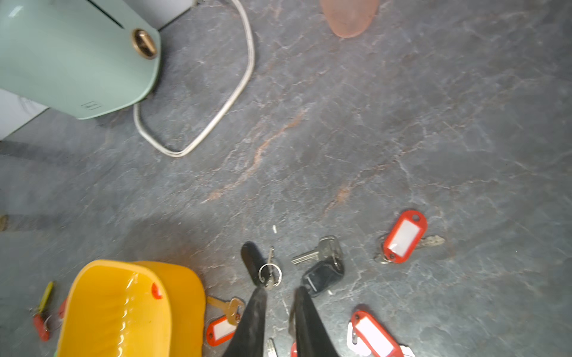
Centering the tool tip on the labelled red tag located at (x=221, y=325) calls for a sideways translation of 6.9 centimeters left.
Relative to where the jaws point in the wrist view, the labelled red tag located at (x=221, y=325) is 15.9 centimeters down.
Along the tool axis, the red-tagged key located at (x=410, y=228) sits beyond the tool tip by 8.4 centimeters.
